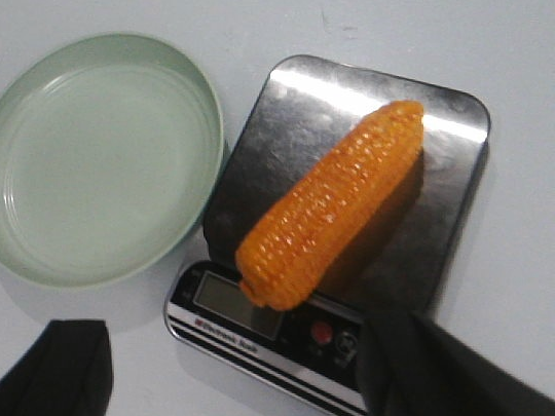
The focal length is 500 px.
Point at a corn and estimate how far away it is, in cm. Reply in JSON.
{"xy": [284, 258], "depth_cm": 25.0}
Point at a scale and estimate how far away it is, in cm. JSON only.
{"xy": [300, 350], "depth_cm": 28.6}
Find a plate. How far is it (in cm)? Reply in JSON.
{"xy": [97, 158], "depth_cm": 38.1}
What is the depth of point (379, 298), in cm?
27.1
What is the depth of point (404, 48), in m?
0.358
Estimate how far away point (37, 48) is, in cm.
44.7
